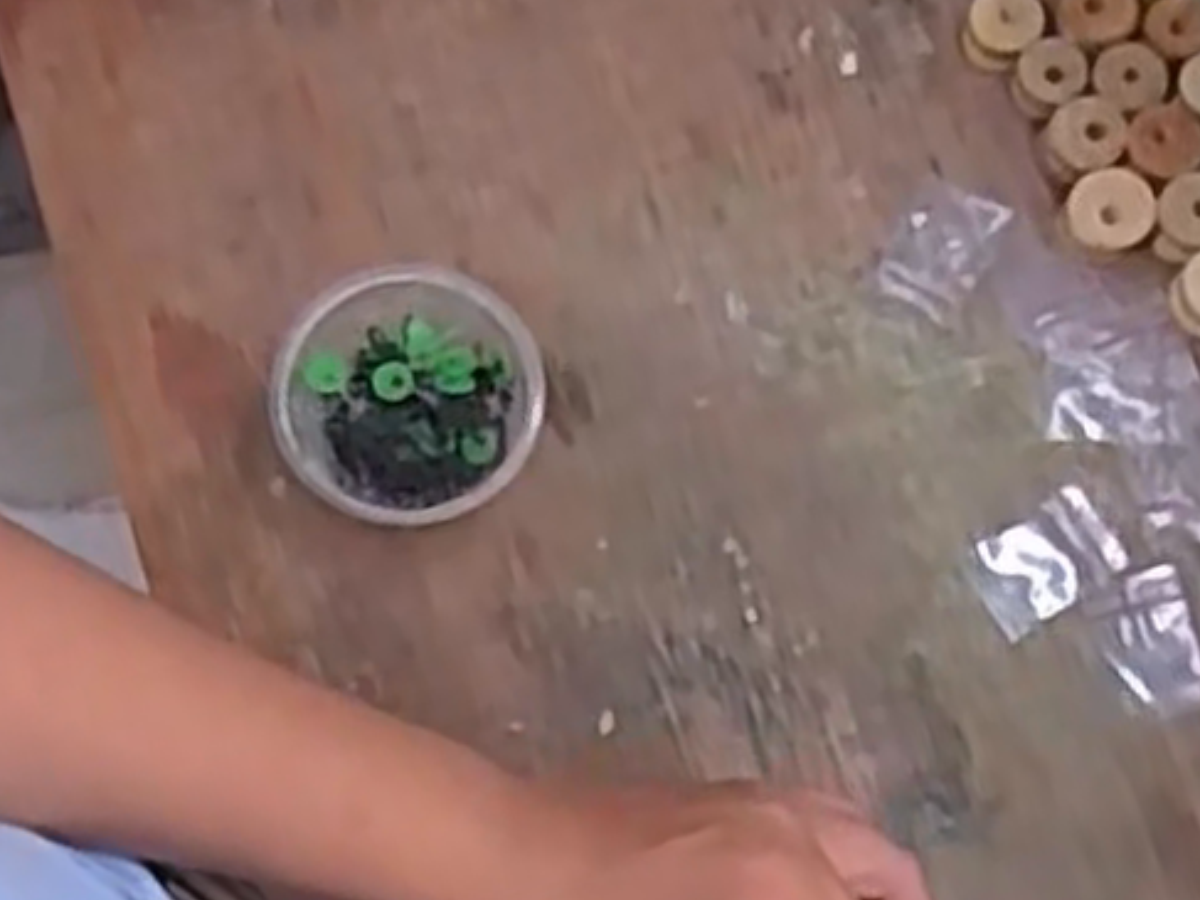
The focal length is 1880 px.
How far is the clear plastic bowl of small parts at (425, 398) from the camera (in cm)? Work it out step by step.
Endpoints: (267, 398), (548, 398)
Physical span ≈ 11.2 cm
Apparent span = 548 − 267 = 281 px
Depth = focal length × physical span / apparent span = 1880 × 11.2 / 281 = 74.9 cm
